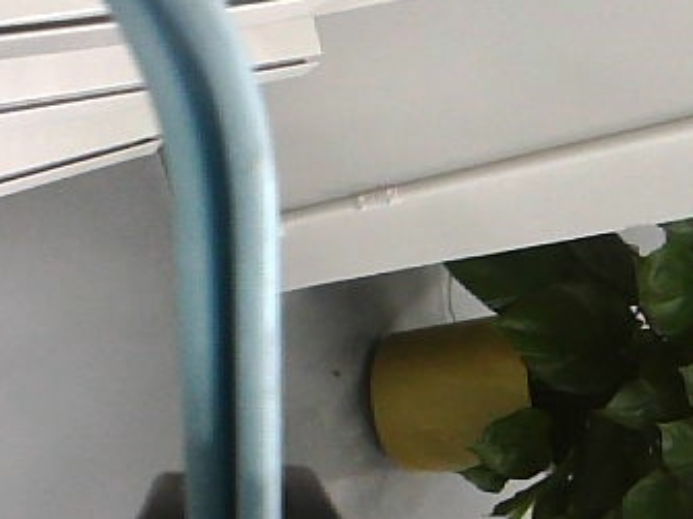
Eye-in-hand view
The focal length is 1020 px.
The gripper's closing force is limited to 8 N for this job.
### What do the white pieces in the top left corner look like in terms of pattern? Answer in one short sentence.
They form parallel slats with dark lines between them.

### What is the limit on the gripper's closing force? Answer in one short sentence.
The closing force is limited to 8 N.

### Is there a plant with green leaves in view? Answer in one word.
Yes

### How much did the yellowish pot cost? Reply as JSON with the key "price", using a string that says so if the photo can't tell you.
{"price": "can't tell from the photo"}

### Estimate the distance from the camera to pixel <648, 60>. Give it in feet. Answer in JSON.
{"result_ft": 3.7}

